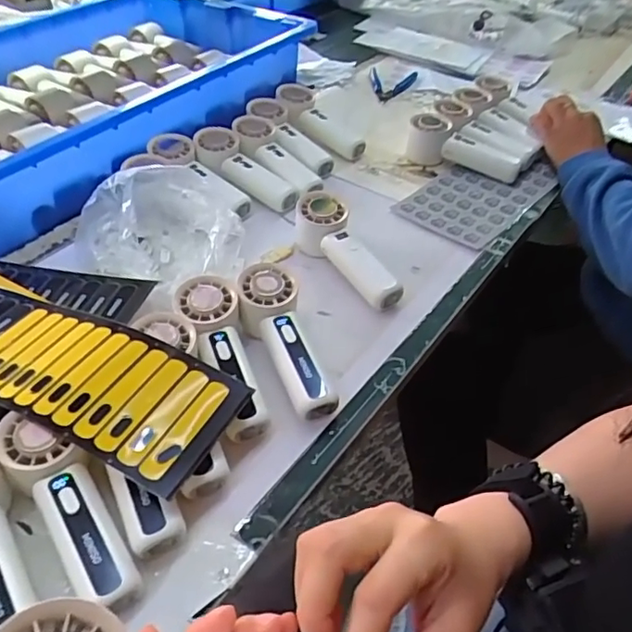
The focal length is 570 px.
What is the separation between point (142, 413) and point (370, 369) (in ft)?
0.712

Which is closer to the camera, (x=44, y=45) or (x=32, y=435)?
(x=32, y=435)

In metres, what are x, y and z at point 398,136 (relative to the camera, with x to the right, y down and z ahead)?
(0.134, -0.289, 0.921)

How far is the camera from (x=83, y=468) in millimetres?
407

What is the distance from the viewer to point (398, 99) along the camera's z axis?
107.0cm

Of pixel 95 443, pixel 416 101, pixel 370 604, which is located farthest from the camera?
pixel 416 101

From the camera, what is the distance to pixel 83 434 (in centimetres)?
40.7

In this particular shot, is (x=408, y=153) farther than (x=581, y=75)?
No

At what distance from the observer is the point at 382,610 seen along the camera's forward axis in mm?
235

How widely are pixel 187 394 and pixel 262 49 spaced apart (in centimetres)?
68.5

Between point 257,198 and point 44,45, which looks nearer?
point 257,198

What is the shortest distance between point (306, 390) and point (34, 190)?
1.367 ft

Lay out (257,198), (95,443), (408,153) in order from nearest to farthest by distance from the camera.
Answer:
(95,443) < (257,198) < (408,153)

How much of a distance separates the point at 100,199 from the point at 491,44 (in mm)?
1142

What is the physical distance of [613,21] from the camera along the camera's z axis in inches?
64.84

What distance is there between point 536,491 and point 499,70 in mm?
1151

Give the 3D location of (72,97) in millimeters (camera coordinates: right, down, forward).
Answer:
(-384, -345, 903)

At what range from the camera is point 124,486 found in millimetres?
395

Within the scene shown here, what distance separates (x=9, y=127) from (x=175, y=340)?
0.542 m

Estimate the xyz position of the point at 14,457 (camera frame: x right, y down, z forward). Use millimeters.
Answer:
(-211, 99, 401)

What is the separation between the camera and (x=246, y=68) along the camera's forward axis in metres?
0.905

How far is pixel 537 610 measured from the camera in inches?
12.19

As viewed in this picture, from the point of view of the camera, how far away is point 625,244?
0.671m
